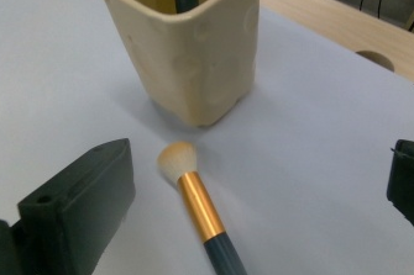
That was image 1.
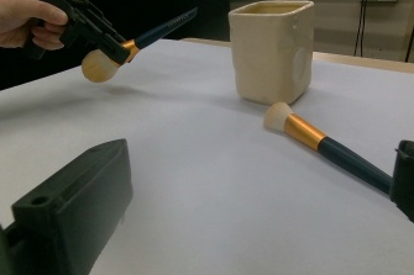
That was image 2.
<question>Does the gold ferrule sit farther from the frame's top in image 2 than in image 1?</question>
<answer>no</answer>
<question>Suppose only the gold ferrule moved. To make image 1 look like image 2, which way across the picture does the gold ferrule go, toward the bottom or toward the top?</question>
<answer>toward the top</answer>
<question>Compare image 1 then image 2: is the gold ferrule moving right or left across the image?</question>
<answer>right</answer>
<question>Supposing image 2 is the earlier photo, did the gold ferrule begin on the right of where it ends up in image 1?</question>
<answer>yes</answer>
